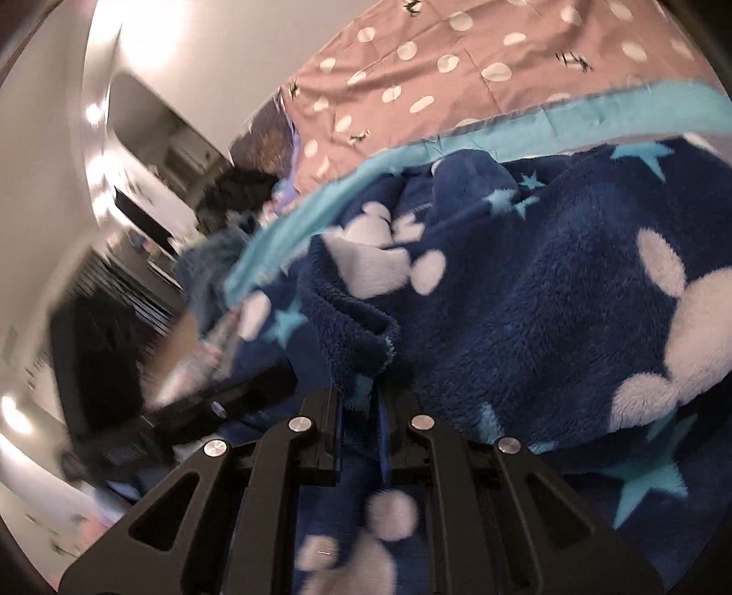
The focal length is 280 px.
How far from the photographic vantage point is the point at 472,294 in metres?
0.129

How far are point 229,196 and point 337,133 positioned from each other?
1.904 feet

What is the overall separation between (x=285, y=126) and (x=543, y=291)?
4.085 ft

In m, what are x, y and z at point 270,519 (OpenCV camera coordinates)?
(-0.019, 0.046, 0.043)

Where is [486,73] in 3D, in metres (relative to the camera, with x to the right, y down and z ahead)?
(0.275, -0.496, 0.429)

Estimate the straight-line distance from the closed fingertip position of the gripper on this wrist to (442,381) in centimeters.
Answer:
3.7

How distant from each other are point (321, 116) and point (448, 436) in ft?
3.634

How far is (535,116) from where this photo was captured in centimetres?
35.9

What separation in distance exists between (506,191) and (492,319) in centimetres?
11.7

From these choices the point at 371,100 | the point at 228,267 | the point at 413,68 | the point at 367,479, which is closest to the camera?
the point at 367,479

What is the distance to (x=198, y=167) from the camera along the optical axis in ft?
10.022

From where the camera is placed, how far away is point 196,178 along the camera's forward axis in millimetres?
3029

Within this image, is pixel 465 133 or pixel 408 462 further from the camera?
pixel 465 133

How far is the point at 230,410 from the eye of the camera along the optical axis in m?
0.125

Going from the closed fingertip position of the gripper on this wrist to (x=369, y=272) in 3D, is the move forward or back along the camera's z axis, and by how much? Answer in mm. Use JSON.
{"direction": "forward", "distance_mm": 29}

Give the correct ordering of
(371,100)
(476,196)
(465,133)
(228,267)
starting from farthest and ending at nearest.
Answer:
(228,267), (371,100), (465,133), (476,196)

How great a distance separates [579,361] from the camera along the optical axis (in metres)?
0.084

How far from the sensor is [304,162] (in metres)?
0.971

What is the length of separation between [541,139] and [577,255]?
0.414 meters

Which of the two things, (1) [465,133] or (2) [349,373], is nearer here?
(2) [349,373]

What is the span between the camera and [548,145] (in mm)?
336

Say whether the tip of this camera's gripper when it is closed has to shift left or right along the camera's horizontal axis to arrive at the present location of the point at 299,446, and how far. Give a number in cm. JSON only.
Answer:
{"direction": "left", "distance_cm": 1.9}

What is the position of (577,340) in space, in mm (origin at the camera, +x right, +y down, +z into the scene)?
(86, 17, 88)

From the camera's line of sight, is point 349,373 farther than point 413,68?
No

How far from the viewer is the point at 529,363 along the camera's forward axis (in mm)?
95

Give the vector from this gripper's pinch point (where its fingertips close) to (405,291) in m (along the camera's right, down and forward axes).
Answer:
(0.022, -0.040, 0.021)
